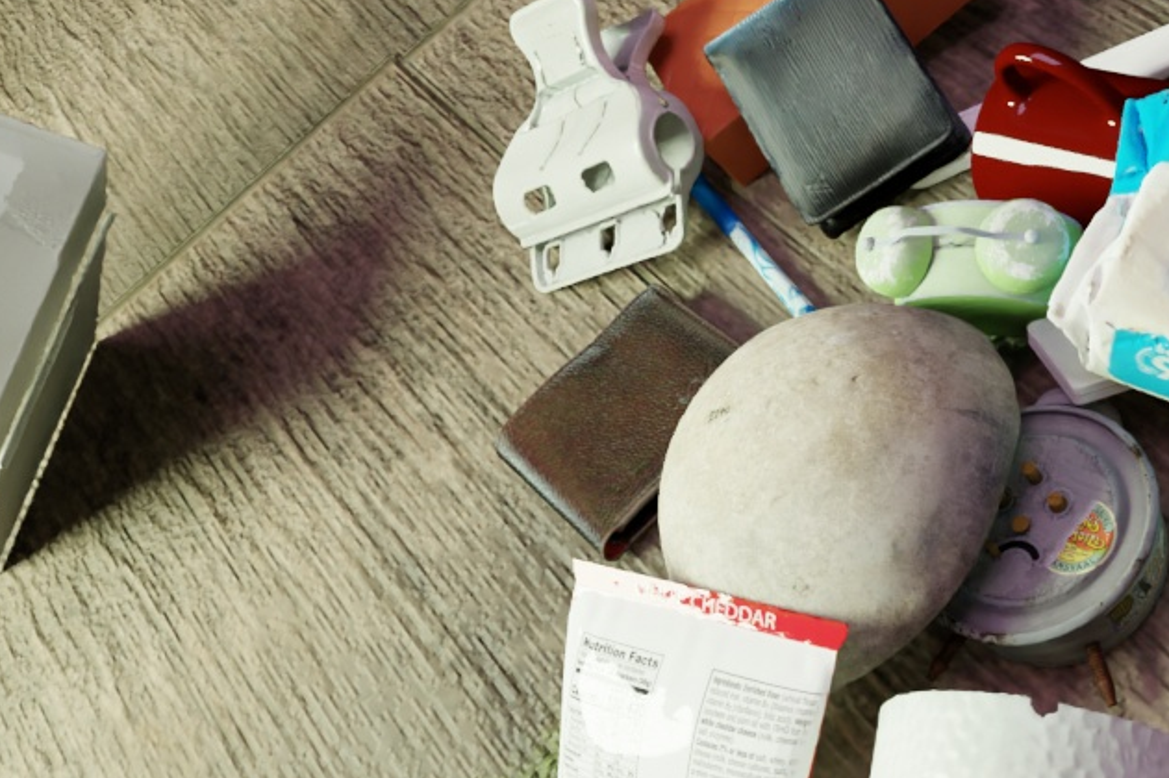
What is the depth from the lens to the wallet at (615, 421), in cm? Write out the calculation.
Opposite edges: (719, 330), (548, 504)
Actual size across the line of sight ≈ 11.8 cm
Size in pixels = √((719 − 548)² + (504 − 330)²) = 244 px
Focal length ≈ 1700 px
Depth = focal length × actual size ÷ size in pixels = 1700 × 11.8 ÷ 244 = 82.2 cm
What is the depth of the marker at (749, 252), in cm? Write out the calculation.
Opposite edges: (694, 182), (805, 314)
Actual size across the line of sight ≈ 8.8 cm
Size in pixels = √((805 − 694)² + (314 − 182)²) = 172 px
Depth = focal length × actual size ÷ size in pixels = 1700 × 8.8 ÷ 172 = 87.0 cm
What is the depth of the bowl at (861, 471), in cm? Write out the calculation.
Opposite edges: (942, 313), (750, 601)
Actual size across the line of sight ≈ 14.1 cm
Size in pixels = √((942 − 750)² + (601 − 313)²) = 346 px
Depth = focal length × actual size ÷ size in pixels = 1700 × 14.1 ÷ 346 = 69.3 cm
